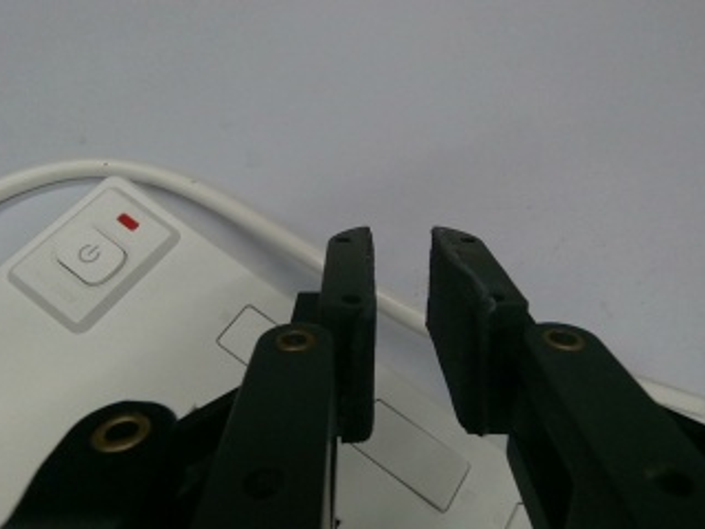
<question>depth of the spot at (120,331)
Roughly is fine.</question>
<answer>13 centimetres</answer>
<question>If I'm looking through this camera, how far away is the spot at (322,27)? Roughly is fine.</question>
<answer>22 centimetres</answer>
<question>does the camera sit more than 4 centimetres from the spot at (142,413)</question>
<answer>yep</answer>
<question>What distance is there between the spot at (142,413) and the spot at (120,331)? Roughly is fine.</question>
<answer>7 centimetres</answer>
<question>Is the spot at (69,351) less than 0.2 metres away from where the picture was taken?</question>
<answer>yep</answer>
